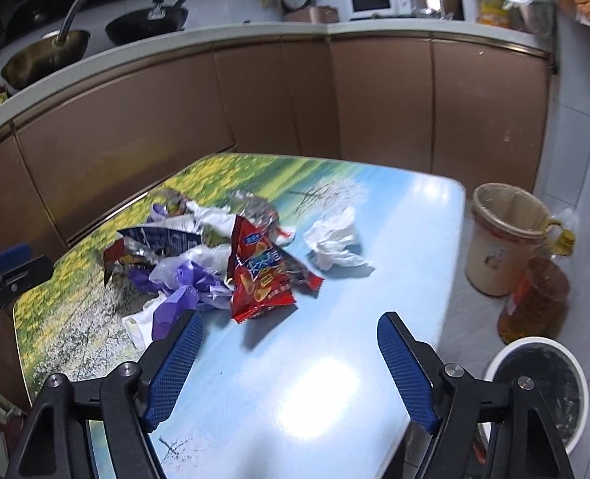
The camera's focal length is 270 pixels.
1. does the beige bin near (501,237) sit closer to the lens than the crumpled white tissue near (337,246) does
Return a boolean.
false
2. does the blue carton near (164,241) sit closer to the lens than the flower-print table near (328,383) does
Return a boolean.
false
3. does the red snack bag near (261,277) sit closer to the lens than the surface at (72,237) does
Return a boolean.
true
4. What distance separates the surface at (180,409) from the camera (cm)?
approx. 17.2 centimetres
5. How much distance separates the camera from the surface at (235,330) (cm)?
approx. 23.2 centimetres
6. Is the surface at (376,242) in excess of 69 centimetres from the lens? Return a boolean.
false
